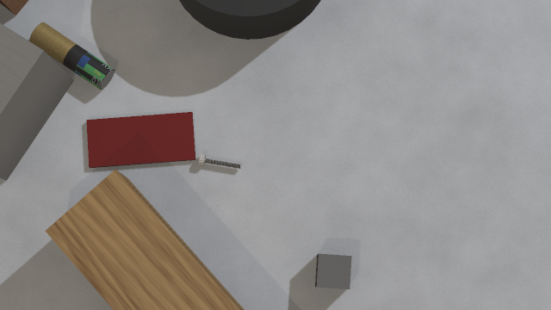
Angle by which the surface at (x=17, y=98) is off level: 90 deg
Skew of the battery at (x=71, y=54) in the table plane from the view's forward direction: 57 deg
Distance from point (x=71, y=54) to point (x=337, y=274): 0.19 m
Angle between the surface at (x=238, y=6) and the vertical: 90 deg
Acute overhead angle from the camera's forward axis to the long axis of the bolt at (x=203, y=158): 81 deg
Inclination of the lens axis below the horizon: 82 deg
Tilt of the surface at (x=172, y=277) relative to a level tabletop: 0 deg
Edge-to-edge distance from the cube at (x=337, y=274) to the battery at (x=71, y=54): 0.16 m
